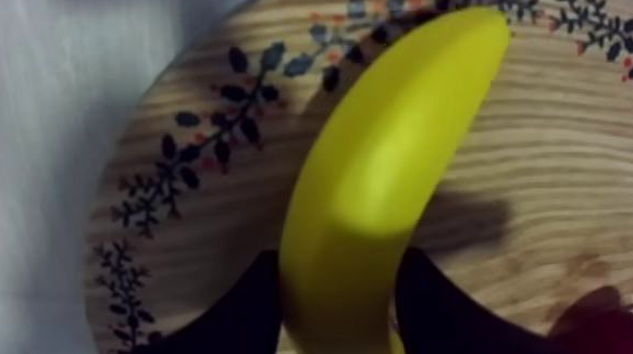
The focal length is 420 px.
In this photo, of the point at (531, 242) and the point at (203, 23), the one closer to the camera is the point at (203, 23).
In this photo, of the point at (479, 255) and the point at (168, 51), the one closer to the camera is the point at (168, 51).
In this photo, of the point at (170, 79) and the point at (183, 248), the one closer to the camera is the point at (170, 79).
